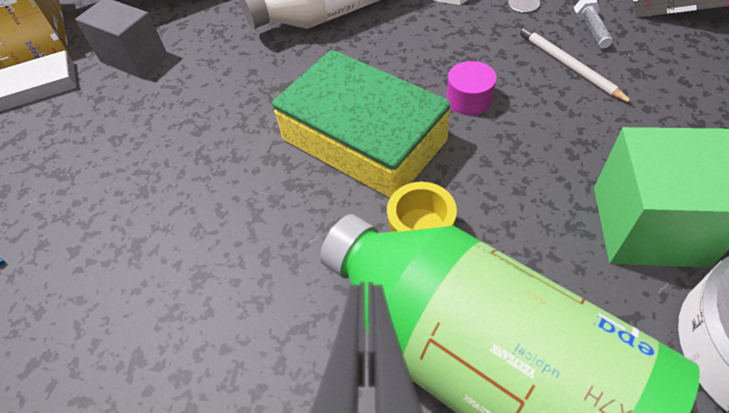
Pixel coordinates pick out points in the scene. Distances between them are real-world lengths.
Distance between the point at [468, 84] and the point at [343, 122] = 9 cm
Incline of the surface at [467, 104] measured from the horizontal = 90 deg
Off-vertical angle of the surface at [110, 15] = 90 deg
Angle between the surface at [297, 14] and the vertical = 7 deg
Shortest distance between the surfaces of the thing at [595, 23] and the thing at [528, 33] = 2 cm
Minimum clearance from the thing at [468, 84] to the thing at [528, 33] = 6 cm
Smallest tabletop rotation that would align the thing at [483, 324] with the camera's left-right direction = 38 deg
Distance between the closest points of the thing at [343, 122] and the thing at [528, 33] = 11 cm
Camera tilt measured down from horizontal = 54 deg
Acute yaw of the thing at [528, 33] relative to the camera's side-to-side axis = 56 deg
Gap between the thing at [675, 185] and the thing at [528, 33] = 7 cm
